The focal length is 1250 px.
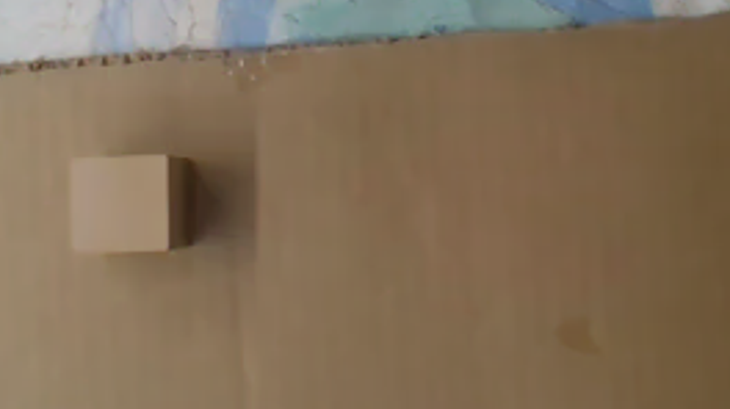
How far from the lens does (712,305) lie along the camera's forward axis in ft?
1.404

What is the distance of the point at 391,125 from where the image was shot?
436 millimetres

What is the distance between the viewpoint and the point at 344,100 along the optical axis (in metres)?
0.437

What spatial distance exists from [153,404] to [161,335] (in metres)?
0.024

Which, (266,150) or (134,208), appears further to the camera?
(266,150)

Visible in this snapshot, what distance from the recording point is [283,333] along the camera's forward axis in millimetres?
440

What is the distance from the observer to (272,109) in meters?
0.439

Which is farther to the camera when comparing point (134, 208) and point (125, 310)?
point (125, 310)

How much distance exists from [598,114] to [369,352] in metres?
0.115

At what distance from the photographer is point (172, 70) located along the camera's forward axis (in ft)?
1.450

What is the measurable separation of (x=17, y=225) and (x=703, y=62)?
24.5cm

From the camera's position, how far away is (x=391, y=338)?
437 millimetres

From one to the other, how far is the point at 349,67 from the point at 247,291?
0.282ft

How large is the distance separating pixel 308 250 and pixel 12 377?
111 millimetres

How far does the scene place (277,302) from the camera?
44.0cm

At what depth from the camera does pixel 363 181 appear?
437 millimetres

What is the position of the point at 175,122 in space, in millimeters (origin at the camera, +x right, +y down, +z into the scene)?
(-66, -29, 442)

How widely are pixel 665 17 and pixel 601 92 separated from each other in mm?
35

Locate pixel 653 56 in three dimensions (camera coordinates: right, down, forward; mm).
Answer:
(101, -52, 429)

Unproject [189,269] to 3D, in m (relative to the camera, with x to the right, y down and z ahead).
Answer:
(-0.061, 0.022, 0.442)
